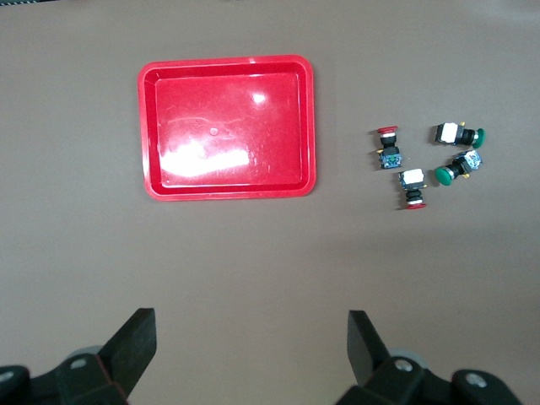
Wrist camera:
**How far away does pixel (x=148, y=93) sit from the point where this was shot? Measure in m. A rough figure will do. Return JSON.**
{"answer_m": 0.63}

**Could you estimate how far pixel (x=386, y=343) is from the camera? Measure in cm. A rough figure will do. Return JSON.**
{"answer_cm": 68}

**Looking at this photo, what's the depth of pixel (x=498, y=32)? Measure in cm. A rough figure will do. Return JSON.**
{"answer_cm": 62}

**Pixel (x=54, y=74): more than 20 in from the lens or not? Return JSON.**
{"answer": true}

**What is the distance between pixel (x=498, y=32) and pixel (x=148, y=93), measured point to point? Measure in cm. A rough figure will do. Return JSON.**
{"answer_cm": 68}

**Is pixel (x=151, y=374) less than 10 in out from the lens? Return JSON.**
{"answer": false}

